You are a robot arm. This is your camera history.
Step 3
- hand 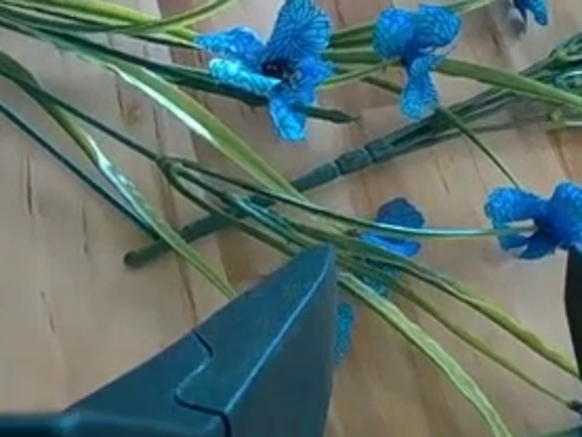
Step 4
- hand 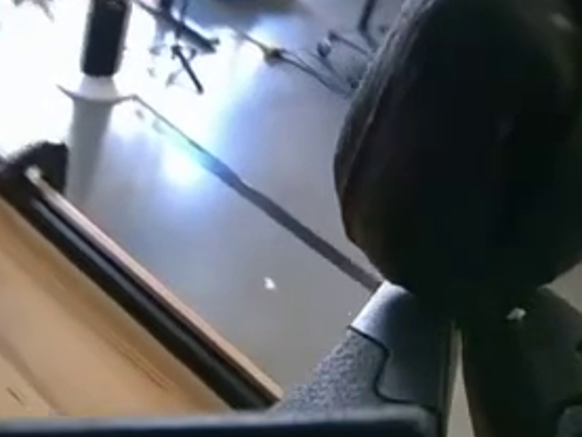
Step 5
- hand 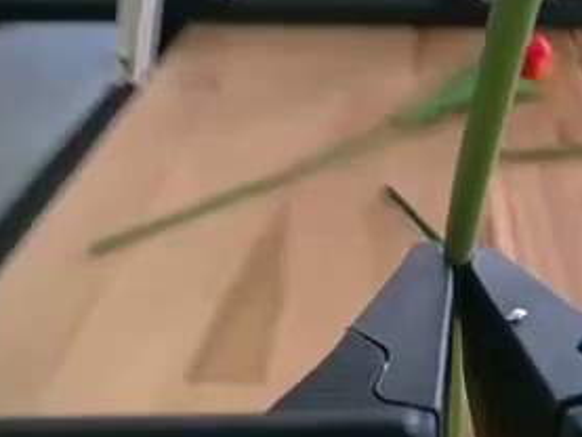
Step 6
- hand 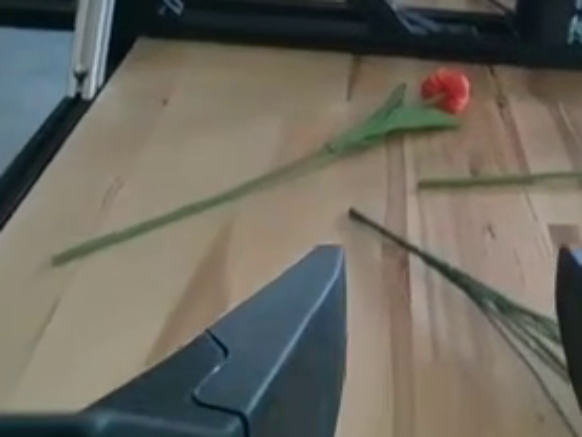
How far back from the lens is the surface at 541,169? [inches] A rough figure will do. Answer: 18
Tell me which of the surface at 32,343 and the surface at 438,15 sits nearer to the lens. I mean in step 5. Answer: surface at 32,343
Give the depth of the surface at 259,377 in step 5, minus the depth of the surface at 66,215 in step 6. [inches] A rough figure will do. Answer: -6
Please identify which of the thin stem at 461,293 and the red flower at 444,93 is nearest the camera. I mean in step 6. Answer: thin stem
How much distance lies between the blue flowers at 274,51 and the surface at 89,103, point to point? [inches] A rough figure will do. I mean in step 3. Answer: 3
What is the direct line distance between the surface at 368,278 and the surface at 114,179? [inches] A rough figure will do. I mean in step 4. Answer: 35
